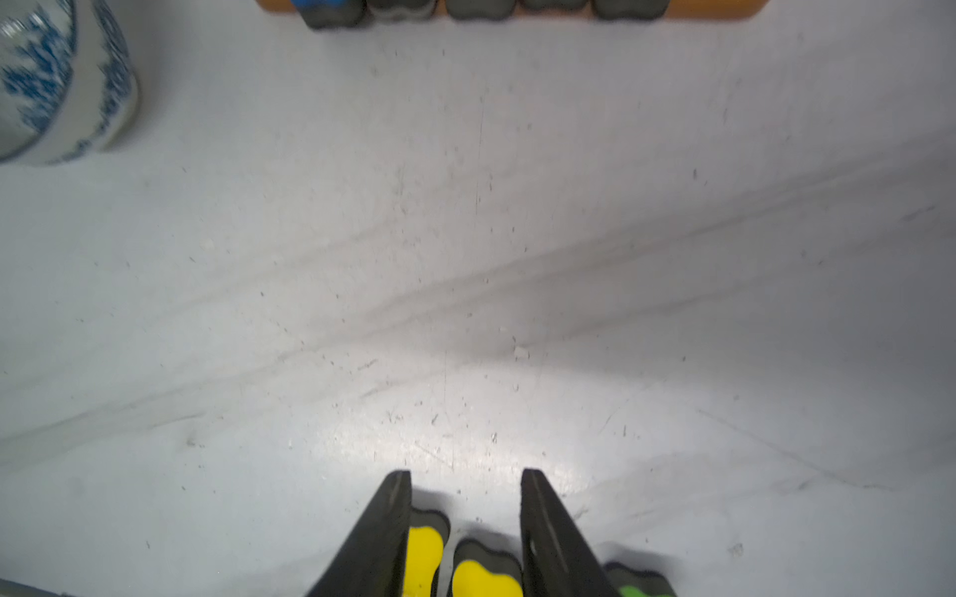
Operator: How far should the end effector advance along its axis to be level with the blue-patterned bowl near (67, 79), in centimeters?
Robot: 12.6 centimeters.
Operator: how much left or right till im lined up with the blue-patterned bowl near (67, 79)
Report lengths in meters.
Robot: Left by 0.196 meters.
